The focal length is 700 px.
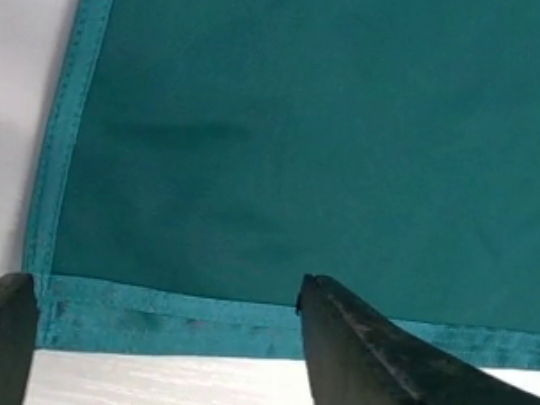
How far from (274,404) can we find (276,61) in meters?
0.128

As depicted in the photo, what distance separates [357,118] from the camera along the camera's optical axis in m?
0.230

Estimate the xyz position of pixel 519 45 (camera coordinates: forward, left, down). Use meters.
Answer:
(0.247, -0.084, -0.053)

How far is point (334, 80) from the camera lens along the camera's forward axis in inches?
8.73

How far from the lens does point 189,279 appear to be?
22.6 cm

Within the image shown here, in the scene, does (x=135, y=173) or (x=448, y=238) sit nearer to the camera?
(x=135, y=173)

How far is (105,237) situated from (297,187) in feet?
0.212

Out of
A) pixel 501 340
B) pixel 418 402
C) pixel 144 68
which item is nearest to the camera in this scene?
pixel 418 402

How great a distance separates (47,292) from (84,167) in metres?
0.040

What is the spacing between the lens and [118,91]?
0.194 m

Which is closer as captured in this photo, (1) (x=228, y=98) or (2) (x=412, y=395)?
(2) (x=412, y=395)

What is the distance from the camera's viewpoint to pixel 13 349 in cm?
12.9

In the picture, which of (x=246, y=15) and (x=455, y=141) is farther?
(x=455, y=141)

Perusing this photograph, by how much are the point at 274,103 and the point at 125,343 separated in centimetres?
9.1

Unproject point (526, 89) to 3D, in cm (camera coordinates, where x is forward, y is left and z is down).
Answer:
(25.7, -9.0, -4.0)

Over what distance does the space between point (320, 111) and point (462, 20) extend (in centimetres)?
5.6

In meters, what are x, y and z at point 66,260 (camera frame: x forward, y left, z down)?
(0.204, 0.061, 0.017)

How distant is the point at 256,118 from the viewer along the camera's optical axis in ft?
0.707

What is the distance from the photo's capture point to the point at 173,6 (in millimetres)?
193

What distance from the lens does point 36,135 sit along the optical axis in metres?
0.190

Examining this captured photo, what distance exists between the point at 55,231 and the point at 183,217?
4.0 cm

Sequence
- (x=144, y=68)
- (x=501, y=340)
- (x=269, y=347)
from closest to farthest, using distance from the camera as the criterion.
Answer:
1. (x=144, y=68)
2. (x=269, y=347)
3. (x=501, y=340)

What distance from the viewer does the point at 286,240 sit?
0.236 meters
